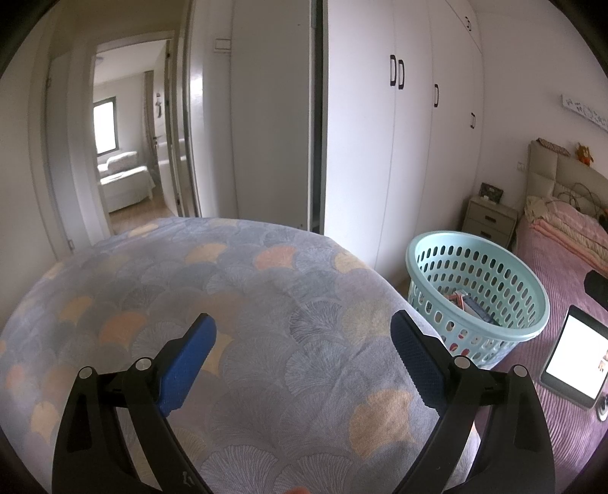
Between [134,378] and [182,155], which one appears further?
[182,155]

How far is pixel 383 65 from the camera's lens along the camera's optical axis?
55.0cm

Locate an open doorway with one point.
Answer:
[125, 152]

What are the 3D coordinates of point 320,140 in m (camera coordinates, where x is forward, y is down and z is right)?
(0.555, -0.289, 0.043)

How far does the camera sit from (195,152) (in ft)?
2.869

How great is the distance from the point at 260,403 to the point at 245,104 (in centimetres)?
95.2

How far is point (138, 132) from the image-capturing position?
11.276 ft

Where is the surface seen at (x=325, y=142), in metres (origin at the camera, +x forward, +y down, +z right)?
(0.543, -0.276, 0.054)

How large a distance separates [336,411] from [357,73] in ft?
2.367

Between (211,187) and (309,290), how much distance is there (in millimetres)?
936

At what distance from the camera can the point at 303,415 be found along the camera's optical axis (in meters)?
0.129

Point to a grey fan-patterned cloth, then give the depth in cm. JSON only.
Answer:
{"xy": [247, 289], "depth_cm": 23.9}

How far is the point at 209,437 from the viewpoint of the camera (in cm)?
10.7

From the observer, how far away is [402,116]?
721 mm

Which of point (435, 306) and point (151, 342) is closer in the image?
point (151, 342)

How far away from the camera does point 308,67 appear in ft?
1.513

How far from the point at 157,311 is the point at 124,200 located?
3.712 metres

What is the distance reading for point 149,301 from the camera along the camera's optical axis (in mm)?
206

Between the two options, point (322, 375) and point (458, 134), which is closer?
point (322, 375)
